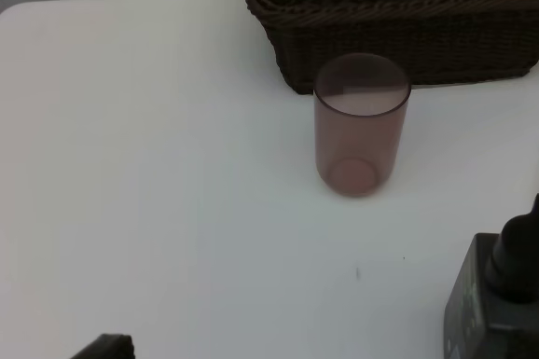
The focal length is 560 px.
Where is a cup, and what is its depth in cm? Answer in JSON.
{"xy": [361, 123], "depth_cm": 36.9}
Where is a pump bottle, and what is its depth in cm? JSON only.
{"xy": [499, 324], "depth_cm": 26.4}
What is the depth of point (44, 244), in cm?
41.6
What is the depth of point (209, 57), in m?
0.557
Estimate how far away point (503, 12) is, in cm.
44.8
